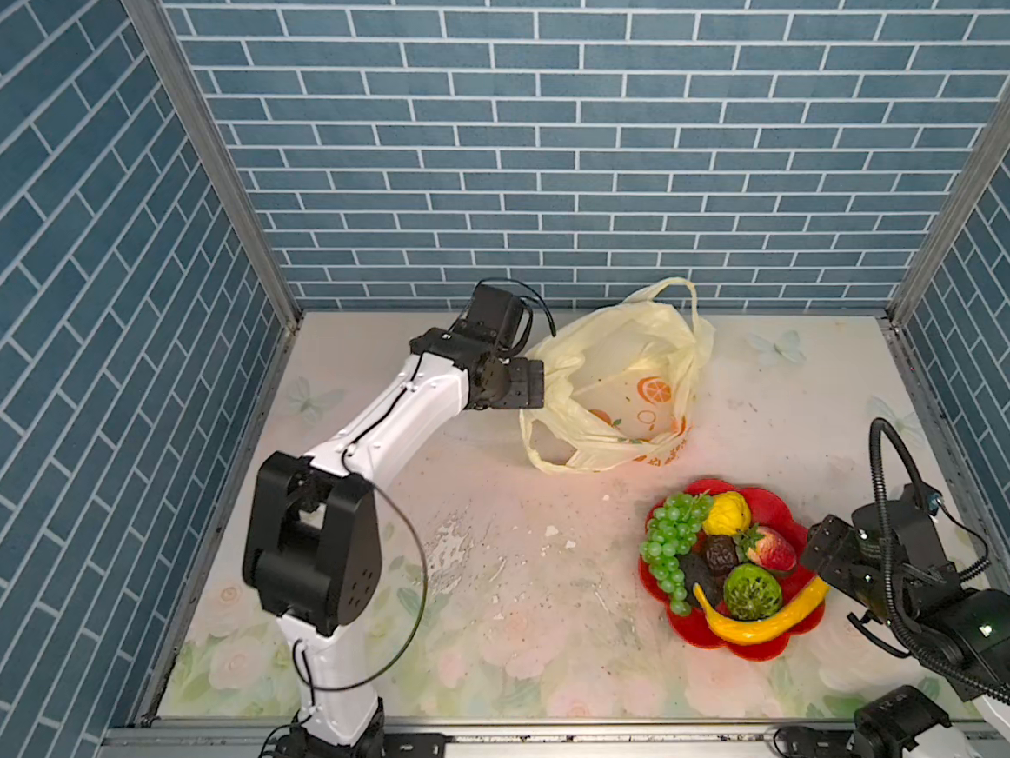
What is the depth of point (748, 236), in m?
1.135
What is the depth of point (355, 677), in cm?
61.6
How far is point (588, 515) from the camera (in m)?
0.967
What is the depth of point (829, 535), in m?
0.711
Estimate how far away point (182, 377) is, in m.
0.923
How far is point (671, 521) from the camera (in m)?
0.864
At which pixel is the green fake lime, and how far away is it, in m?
(753, 591), 0.821 m
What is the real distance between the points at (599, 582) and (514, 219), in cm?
61.3
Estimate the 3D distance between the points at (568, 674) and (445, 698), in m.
0.157
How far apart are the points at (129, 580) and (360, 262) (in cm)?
61.9
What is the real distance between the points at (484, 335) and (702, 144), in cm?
51.1
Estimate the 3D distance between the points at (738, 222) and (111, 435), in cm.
97.5
